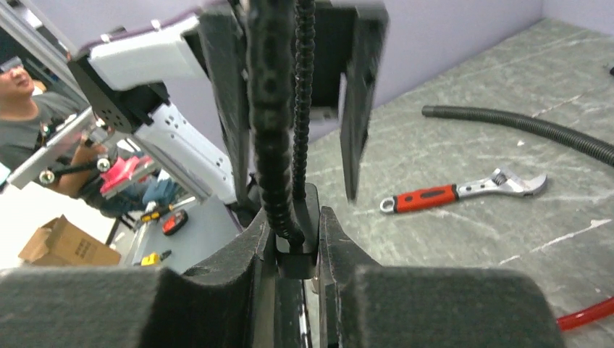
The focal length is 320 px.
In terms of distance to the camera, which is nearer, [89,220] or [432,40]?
[432,40]

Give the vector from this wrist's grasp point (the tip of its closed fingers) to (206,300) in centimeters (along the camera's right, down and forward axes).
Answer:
(-1.0, 0.0, -10.4)

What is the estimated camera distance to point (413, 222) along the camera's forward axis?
1.739 ft

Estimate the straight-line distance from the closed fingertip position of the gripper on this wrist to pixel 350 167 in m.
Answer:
0.070

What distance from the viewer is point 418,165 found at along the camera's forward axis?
0.615 meters

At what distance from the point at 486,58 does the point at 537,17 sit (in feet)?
0.572

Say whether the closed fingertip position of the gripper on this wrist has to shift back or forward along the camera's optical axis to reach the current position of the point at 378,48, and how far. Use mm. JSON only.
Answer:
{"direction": "forward", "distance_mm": 54}

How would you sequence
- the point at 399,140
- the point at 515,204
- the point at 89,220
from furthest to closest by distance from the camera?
the point at 89,220, the point at 399,140, the point at 515,204

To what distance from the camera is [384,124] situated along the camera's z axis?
760mm

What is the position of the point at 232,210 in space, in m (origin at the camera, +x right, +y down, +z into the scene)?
(-0.150, 0.071, 0.590)

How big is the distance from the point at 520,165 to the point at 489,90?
23.0 cm

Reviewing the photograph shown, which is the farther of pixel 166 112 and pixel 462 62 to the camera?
pixel 462 62

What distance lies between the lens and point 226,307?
0.159ft

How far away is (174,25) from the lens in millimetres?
366

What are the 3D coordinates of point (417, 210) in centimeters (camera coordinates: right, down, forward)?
(18.1, 6.6, 54.2)

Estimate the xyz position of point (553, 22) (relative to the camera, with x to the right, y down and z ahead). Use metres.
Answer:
(0.549, -0.342, 0.708)

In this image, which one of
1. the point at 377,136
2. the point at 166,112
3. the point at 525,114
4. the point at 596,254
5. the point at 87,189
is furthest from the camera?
the point at 87,189

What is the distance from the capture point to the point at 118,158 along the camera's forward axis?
4.646ft

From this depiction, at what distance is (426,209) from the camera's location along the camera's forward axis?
53.4 centimetres

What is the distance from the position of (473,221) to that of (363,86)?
14.48 inches

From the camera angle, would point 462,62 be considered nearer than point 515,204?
No

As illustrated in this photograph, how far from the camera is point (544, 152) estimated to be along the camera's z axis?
49.8cm

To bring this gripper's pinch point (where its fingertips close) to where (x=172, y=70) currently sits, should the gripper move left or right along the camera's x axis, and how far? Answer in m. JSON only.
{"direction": "left", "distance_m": 0.160}

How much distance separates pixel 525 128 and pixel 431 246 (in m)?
0.268

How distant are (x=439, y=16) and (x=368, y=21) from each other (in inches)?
25.90

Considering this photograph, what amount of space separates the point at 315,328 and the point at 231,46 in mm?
436

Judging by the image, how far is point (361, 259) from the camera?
3.30 inches
